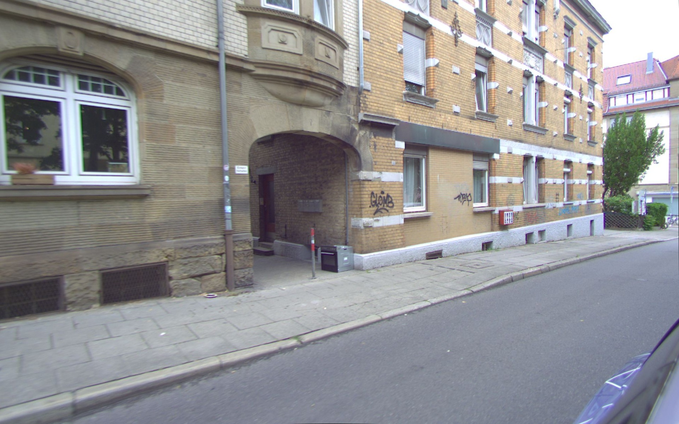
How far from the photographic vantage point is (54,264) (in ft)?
14.9

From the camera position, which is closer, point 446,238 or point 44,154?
point 44,154

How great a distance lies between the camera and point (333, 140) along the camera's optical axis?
818cm

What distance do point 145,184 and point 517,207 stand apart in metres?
12.9

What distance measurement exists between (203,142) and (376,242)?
15.2 feet

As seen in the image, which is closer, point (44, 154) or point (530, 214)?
point (44, 154)

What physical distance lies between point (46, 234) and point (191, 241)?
1836 mm

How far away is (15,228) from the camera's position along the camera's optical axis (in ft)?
14.3

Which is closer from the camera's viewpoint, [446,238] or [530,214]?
[446,238]

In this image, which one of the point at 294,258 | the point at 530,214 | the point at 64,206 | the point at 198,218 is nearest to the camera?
the point at 64,206

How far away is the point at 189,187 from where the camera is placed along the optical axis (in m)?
5.72

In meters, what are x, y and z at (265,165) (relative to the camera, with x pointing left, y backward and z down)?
(2.38, -11.95, -1.40)

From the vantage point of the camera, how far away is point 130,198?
204 inches

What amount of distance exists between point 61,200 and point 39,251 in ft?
2.20

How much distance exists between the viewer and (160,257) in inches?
212

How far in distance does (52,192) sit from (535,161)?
15.8 m

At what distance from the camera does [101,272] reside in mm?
4918

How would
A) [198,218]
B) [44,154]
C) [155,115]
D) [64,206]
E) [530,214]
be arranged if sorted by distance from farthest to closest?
1. [530,214]
2. [44,154]
3. [198,218]
4. [155,115]
5. [64,206]

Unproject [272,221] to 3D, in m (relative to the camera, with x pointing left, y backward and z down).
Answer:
(2.15, -12.15, 0.46)

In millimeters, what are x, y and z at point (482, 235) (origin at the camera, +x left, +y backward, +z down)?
(-4954, -11756, 889)

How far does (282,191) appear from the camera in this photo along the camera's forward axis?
437 inches

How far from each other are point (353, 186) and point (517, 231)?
8.25 meters

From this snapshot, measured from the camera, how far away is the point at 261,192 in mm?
12410
